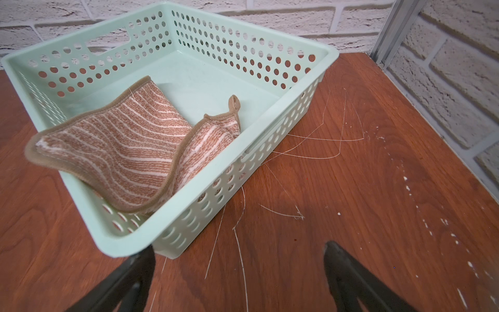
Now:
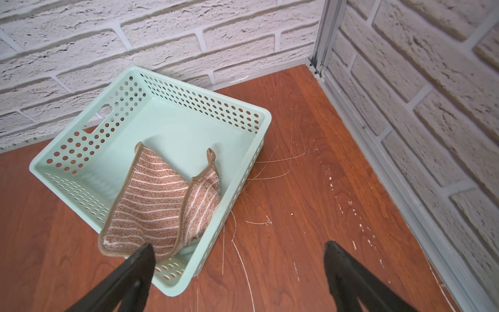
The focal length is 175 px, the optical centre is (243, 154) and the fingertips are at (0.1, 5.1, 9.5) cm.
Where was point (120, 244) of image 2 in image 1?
[67, 153]
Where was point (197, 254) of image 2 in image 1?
[172, 205]
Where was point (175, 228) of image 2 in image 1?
[163, 177]
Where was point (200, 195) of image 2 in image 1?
[212, 138]
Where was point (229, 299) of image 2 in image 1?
out of view
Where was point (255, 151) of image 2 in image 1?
[296, 98]
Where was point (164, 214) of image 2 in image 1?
[153, 154]
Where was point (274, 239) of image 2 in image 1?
[305, 246]
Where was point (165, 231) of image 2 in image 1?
[148, 177]
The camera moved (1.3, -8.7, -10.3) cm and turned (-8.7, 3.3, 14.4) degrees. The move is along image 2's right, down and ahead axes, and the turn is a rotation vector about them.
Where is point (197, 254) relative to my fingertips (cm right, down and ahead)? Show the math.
Same point in image 1: (172, 205)
Lens distortion: small, but non-square pixels can throw off triangulation
Estimated depth ~ 21.1 cm
Right of the camera ~ -5.6 cm
Down from the camera ~ 11.3 cm
From the fingertips = (right, down, depth) - fingertips = (-5.6, 11.3, 21.1) - (0.1, 5.1, 9.5) = (-5.7, 6.2, 11.6) cm
Would the fingertips close on that exact spot? no
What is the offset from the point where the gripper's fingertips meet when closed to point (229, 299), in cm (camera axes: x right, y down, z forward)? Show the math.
Same point in image 1: out of view, so can't triangulate
Estimated depth ~ 24.6 cm
Right of the camera ~ -2.0 cm
Down from the camera ~ 19.1 cm
From the fingertips = (right, down, depth) - fingertips = (-2.0, 19.1, 24.6) - (0.1, 5.1, 9.5) = (-2.1, 14.0, 15.1) cm
Would the fingertips close on that exact spot? no
